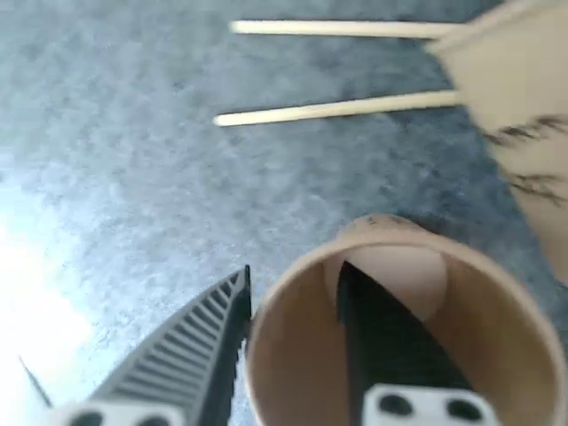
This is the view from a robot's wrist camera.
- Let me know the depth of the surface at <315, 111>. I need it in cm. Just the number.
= 18.4
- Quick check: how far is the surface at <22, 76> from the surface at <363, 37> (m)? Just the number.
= 0.218
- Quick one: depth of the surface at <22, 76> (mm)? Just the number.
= 256
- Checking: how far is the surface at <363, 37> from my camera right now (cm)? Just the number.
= 17.3
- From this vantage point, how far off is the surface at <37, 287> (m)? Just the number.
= 0.285
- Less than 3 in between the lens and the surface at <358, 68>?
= Nope.
